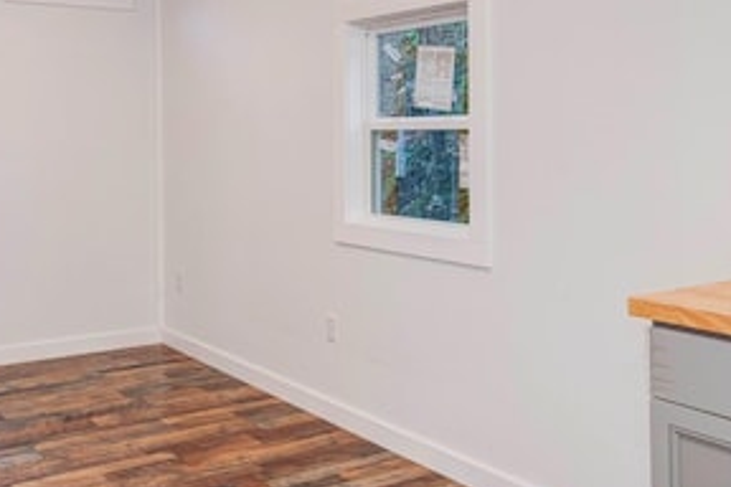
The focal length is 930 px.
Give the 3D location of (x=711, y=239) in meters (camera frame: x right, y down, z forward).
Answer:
(0.92, -0.02, 2.59)

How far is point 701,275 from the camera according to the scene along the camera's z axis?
8.60ft

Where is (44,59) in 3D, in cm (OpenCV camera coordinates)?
(-178, -101, 497)

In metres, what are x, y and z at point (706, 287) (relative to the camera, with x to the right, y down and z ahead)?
(0.75, 0.09, 2.17)

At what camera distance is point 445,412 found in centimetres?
356

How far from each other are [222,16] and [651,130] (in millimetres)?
2687

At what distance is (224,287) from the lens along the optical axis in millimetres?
4927

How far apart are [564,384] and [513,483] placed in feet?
1.44

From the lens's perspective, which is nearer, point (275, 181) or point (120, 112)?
point (275, 181)

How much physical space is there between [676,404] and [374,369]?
78.2 inches

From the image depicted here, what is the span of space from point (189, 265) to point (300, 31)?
169cm

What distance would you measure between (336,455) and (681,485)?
1.93m

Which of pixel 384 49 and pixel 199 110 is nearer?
pixel 384 49

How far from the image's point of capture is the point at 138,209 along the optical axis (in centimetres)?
540

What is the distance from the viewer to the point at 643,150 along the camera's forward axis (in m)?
2.73

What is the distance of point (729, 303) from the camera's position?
78.8 inches

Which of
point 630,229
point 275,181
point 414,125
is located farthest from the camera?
point 275,181

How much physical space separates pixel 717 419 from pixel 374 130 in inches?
88.1

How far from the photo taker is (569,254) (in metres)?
2.98

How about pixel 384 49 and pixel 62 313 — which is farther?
pixel 62 313

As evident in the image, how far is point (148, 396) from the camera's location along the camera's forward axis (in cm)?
452

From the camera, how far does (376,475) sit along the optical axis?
11.7 feet

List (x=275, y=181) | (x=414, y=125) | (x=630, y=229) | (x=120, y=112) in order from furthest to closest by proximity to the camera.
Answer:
1. (x=120, y=112)
2. (x=275, y=181)
3. (x=414, y=125)
4. (x=630, y=229)
